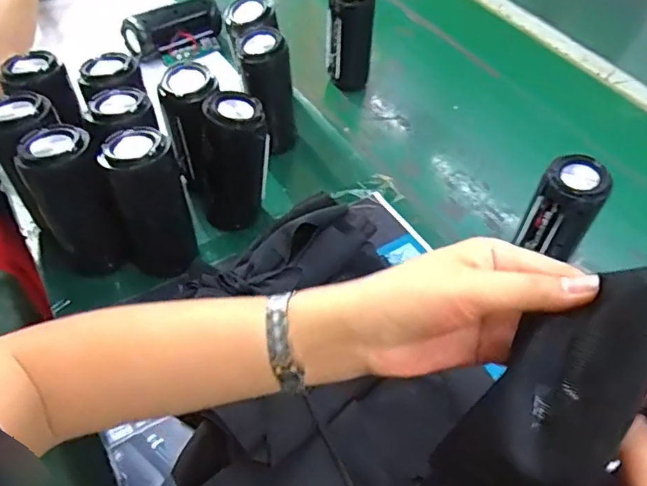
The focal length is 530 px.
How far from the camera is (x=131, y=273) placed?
1.817ft

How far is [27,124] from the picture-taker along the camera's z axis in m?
0.470

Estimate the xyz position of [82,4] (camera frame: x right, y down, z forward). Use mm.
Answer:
(-375, -371, 853)

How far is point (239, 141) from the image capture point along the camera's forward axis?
524 millimetres

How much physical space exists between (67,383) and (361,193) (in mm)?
407

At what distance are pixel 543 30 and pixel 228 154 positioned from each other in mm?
679

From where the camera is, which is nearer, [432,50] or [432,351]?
[432,351]

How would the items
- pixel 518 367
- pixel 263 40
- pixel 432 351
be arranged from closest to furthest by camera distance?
1. pixel 518 367
2. pixel 432 351
3. pixel 263 40

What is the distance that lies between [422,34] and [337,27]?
31.8 cm

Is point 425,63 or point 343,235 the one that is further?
point 425,63

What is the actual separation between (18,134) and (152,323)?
25.4 cm

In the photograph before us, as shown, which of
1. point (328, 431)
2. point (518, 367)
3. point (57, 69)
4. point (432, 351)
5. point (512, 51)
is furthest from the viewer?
point (512, 51)

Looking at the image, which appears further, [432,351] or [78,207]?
[78,207]

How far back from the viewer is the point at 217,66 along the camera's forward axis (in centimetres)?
79.6

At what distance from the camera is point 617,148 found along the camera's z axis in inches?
39.45

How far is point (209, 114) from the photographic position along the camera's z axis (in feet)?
1.653

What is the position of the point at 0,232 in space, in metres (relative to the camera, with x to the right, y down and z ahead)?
(-0.540, -0.017, 0.915)

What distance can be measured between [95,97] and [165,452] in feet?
1.054

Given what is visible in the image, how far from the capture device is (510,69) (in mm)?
929

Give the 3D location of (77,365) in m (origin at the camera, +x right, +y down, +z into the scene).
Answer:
(-0.142, 0.071, 0.313)

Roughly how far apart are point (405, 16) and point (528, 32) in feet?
0.718

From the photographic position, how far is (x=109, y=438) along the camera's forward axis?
1.439 feet

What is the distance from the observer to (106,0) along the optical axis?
907mm
